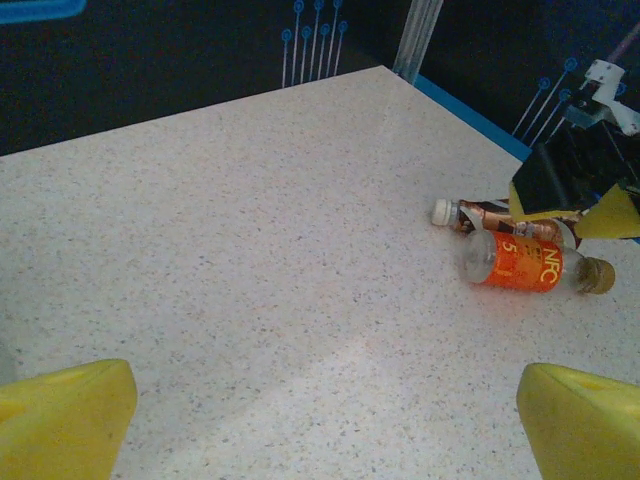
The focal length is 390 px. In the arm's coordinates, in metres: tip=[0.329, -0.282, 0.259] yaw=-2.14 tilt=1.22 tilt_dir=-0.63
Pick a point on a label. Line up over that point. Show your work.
Label: pixel (527, 262)
Going straight down, the gripper lands: below the picture
Error right in the picture: about 0.235 m
Error up in the picture: about 0.214 m
Picture right, in the arm's axes = (cos(yaw), sin(yaw)) = (cos(-2.14), sin(-2.14)) = (-0.539, -0.842)
Picture up, in the arm's axes = (-sin(yaw), cos(yaw)) = (0.842, -0.539)
Move = error right * picture right + error up * picture up = 0.235 * (-0.539, -0.842) + 0.214 * (0.842, -0.539) = (0.054, -0.313) m
Goal = tip + move = (0.329, -0.282) + (0.054, -0.313) = (0.383, -0.595) m
Length of the move = sqrt(0.054^2 + (-0.313)^2) = 0.318 m
Lined up before moving (within 0.02 m)? 0.318 >= 0.02, so no
